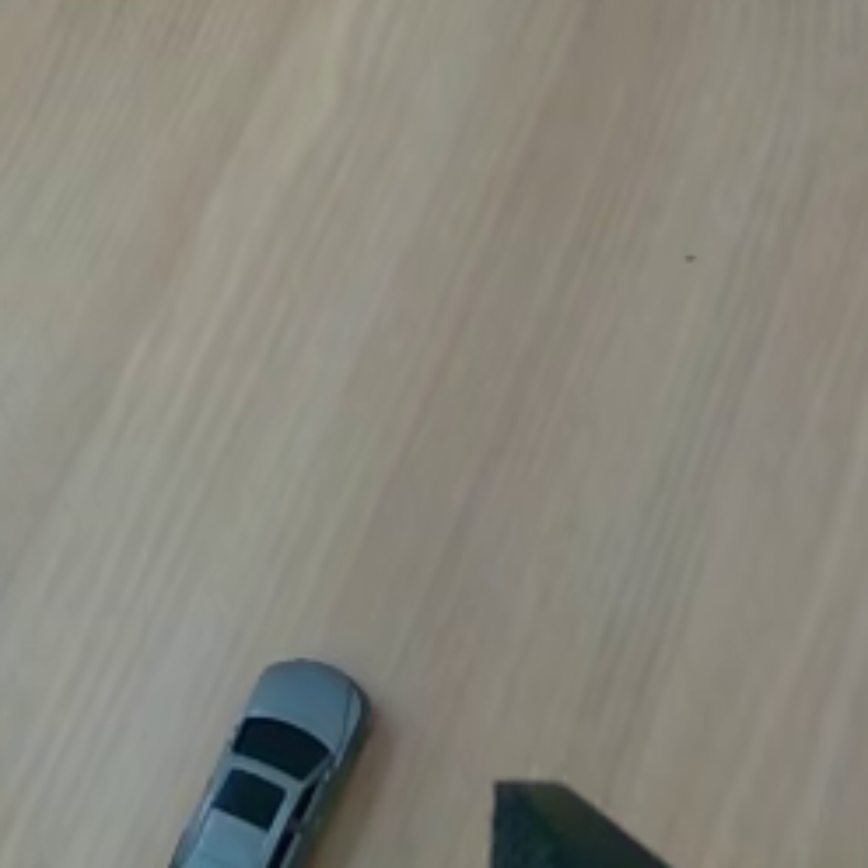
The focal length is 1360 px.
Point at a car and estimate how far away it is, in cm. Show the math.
Location: (239, 862)
Edges: (211, 784), (317, 831)
Size in pixels = √((317 - 211)² + (831 - 784)²) = 116 px
Physical size ≈ 2.5 cm
Distance = focal length · physical size / size in pixels = 1360 · 2.5 / 116 = 29.3 cm
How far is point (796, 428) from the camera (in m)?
0.323
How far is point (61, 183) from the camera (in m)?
0.422
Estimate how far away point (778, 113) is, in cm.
36.7
